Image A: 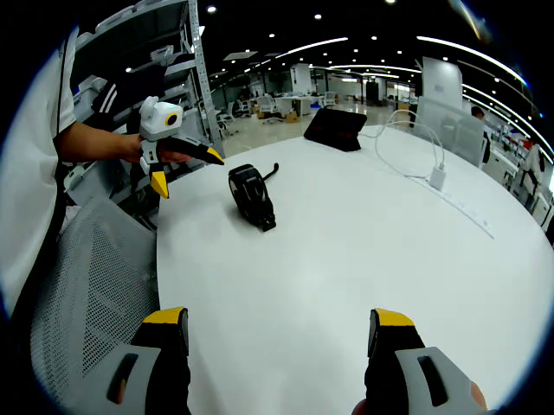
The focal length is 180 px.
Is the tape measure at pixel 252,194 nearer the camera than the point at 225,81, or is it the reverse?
the tape measure at pixel 252,194
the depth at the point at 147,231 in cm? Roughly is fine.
31 centimetres
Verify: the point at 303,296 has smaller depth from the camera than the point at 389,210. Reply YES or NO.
YES
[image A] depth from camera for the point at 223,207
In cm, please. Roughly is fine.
35 centimetres
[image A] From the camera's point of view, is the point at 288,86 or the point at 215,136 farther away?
the point at 288,86
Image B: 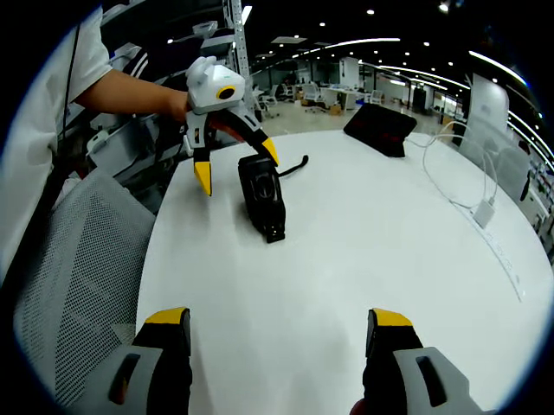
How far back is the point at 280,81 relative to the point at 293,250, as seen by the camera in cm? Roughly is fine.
412 centimetres
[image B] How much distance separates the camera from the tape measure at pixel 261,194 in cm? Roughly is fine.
21 centimetres
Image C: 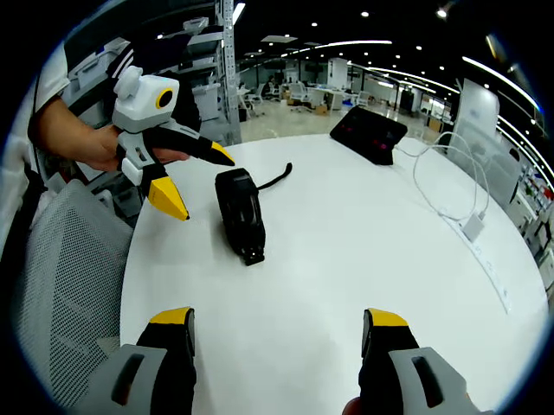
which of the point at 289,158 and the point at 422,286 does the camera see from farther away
the point at 289,158
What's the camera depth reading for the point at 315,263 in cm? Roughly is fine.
21 centimetres
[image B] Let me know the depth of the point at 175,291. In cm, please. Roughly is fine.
18 centimetres
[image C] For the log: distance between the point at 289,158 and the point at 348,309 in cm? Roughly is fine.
34 centimetres
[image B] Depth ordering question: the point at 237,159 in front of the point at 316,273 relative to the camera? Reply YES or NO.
NO
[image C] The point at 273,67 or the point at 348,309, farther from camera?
the point at 273,67
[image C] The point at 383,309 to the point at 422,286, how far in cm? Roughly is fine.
7 centimetres
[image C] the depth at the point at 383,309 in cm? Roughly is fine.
16 centimetres
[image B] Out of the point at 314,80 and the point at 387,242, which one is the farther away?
the point at 314,80
